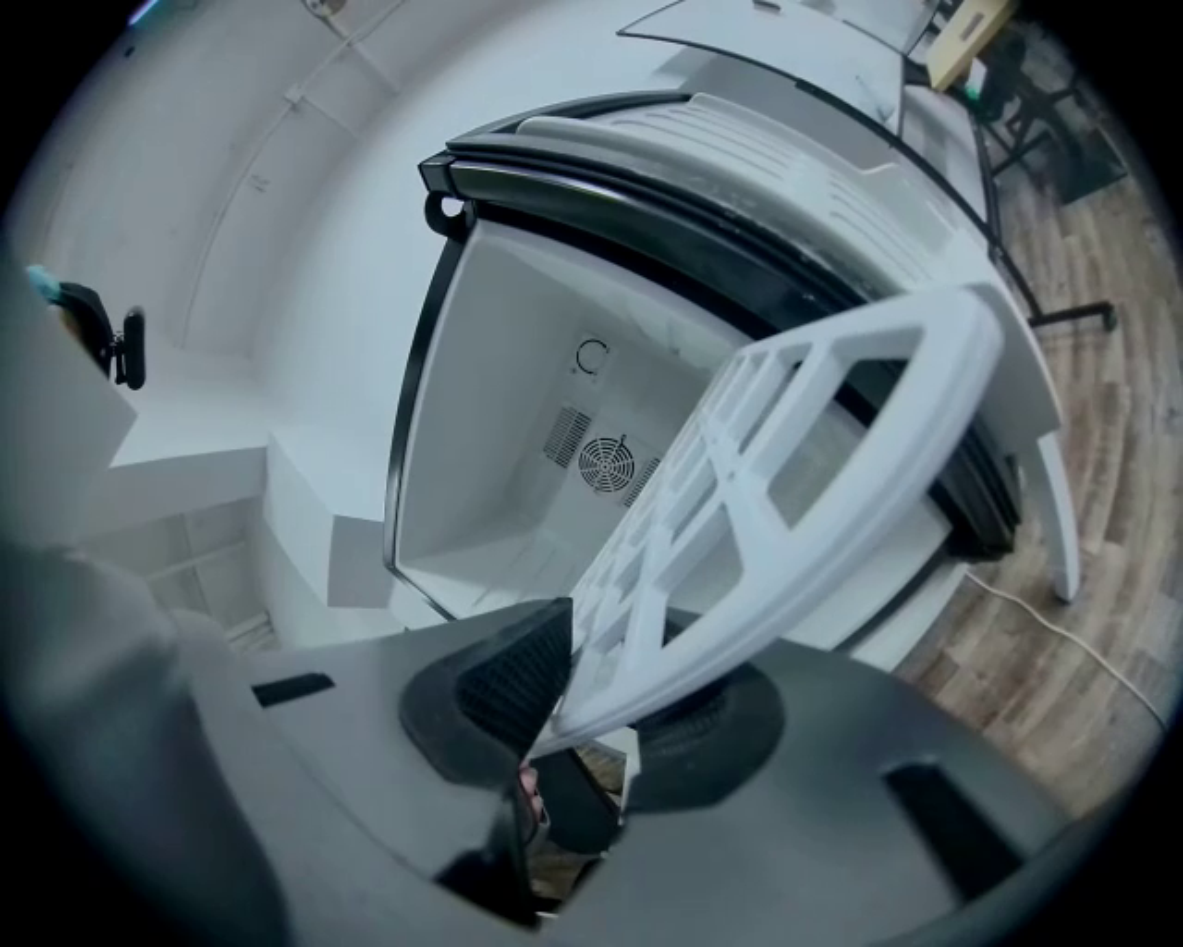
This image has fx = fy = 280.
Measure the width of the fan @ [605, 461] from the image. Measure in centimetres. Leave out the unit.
8

